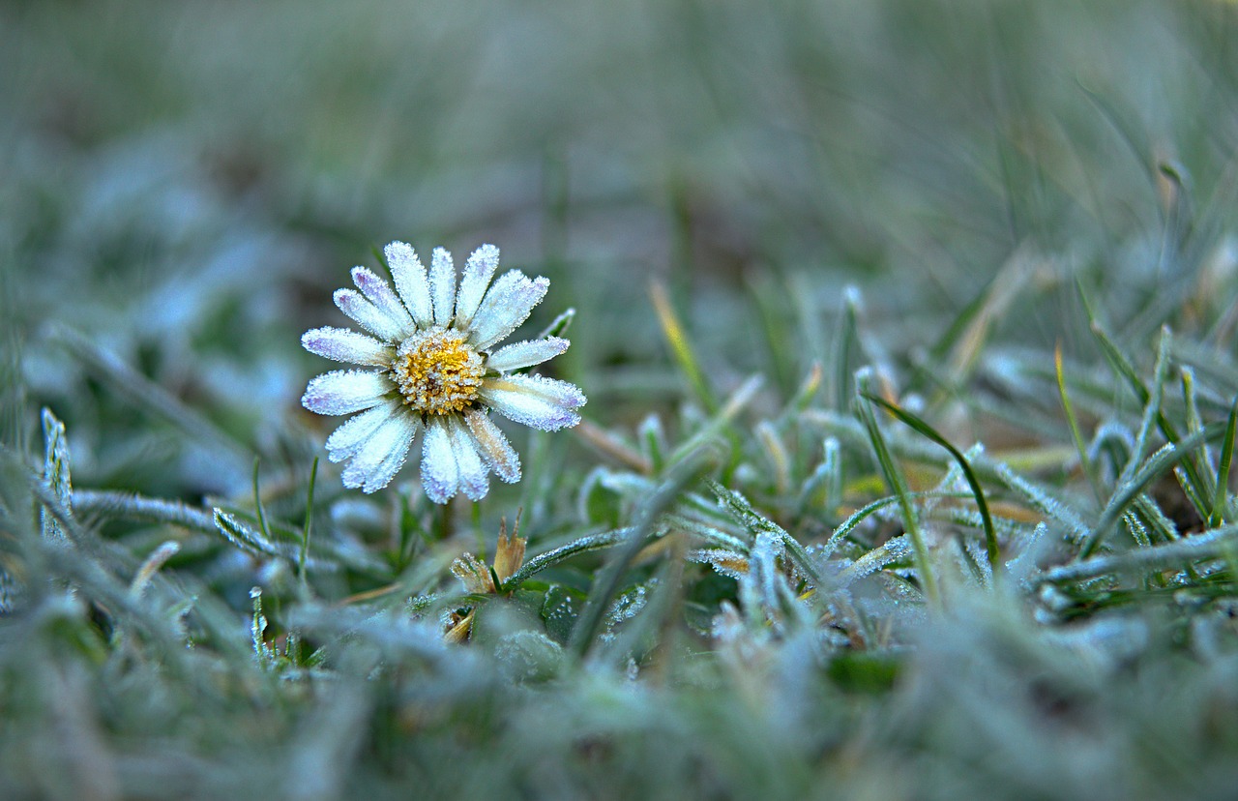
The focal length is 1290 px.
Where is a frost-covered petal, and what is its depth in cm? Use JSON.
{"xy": [534, 400], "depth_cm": 10.2}
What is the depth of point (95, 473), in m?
0.13
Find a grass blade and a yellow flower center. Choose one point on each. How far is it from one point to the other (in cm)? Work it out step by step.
Grass blade: pixel (897, 489), depth ≈ 9.7 cm
Yellow flower center: pixel (438, 371), depth ≈ 10.2 cm
Offset across the image ≈ 3.7 cm
Depth offset = 10.2 - 9.7 = 0.5 cm
Straight-line distance = √(offset across the image² + depth offset²) = √(3.7² + 0.5²) = 3.7 cm
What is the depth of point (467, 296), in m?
0.10
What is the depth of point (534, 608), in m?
0.10
